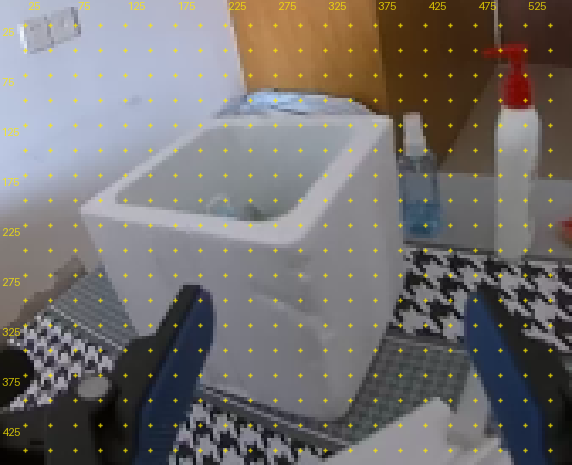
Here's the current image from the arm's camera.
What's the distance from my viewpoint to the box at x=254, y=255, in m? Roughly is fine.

0.24

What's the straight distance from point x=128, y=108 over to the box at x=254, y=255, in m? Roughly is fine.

1.24

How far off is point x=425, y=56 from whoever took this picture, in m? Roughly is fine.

1.77

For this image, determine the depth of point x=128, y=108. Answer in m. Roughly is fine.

1.33

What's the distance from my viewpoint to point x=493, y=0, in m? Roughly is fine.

3.08

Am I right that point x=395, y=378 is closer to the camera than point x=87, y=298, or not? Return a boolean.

true

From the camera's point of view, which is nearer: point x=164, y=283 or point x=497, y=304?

point x=497, y=304

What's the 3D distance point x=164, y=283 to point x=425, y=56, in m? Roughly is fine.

1.78

